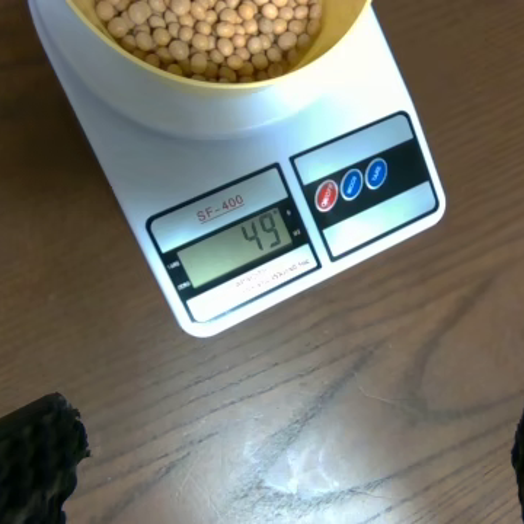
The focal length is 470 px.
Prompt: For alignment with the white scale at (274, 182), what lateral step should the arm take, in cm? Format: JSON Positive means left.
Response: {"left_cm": 1.3}

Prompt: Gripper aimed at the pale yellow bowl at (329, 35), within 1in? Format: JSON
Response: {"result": false}

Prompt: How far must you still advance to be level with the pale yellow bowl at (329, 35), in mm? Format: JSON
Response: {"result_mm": 131}

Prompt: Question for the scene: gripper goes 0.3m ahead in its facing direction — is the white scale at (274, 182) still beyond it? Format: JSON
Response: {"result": false}

